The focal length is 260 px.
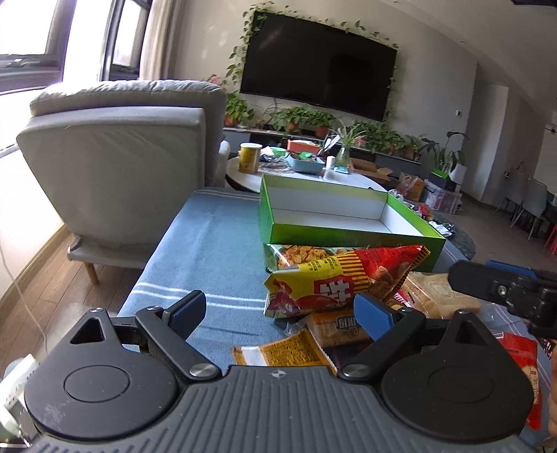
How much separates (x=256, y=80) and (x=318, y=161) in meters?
1.579

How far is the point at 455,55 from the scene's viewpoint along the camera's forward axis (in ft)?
7.187

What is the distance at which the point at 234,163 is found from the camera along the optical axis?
1117 mm

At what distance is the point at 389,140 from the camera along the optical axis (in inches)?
98.43

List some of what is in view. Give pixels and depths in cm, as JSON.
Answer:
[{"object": "flat orange sachet", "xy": [279, 352], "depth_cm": 17.8}, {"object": "blue striped cloth", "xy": [216, 244], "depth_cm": 35.8}]

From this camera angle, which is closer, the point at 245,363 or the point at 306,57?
the point at 245,363

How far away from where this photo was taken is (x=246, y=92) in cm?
226.6

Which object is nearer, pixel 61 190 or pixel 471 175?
pixel 61 190

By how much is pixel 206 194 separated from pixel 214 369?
48.1 cm

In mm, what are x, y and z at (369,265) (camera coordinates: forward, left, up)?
(198, -72, -26)

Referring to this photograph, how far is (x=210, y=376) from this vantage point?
0.188 feet

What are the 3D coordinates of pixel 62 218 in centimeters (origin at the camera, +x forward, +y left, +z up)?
(65.1, 72.0, 5.0)

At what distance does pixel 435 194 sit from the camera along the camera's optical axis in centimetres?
245.4

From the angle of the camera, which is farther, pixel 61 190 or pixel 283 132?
pixel 283 132

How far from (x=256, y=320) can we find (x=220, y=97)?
1.784 feet

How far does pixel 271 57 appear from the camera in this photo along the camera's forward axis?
2.100 meters

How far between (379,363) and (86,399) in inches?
3.01

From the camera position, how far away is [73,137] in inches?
16.68
